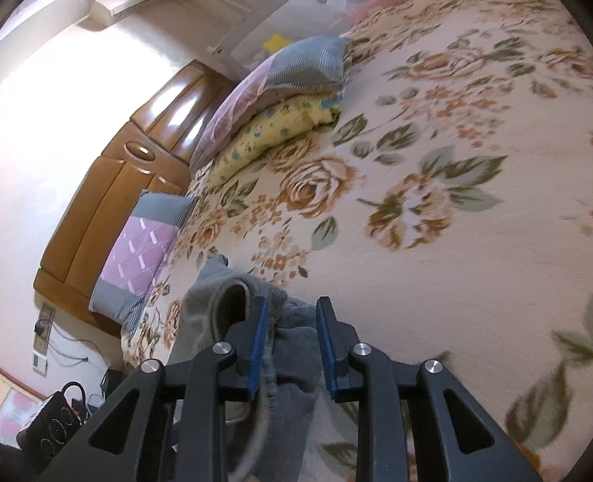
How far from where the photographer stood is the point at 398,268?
0.666 ft

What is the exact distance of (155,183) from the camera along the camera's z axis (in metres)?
1.046

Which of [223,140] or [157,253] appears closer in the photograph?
[223,140]

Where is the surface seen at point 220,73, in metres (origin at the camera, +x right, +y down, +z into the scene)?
(-0.553, -1.238, 1.394)

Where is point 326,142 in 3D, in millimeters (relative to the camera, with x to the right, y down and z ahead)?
(56, -182, 415)

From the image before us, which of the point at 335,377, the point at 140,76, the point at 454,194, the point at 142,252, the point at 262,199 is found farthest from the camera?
the point at 140,76

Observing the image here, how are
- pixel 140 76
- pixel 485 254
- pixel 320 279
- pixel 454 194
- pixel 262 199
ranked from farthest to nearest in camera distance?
pixel 140 76
pixel 262 199
pixel 320 279
pixel 454 194
pixel 485 254

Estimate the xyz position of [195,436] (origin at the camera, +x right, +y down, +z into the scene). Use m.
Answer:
(-0.024, 0.048, 0.040)

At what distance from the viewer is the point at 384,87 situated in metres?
0.369

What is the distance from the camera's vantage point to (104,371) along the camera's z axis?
0.793 m

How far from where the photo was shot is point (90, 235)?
2.604 feet

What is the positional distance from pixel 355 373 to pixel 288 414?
13.9 cm

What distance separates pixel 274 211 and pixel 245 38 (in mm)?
1493

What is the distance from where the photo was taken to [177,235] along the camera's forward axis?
0.880m

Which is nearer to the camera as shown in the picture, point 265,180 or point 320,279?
point 320,279

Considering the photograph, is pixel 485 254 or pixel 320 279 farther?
pixel 320 279

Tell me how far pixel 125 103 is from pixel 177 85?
0.369 metres

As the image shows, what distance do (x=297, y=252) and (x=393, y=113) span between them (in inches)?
10.32

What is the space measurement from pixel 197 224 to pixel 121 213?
53.1 cm

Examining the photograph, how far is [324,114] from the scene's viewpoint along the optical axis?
0.422m

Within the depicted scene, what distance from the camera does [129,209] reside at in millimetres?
943

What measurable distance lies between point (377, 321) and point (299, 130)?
0.428m

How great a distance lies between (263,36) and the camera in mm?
1115
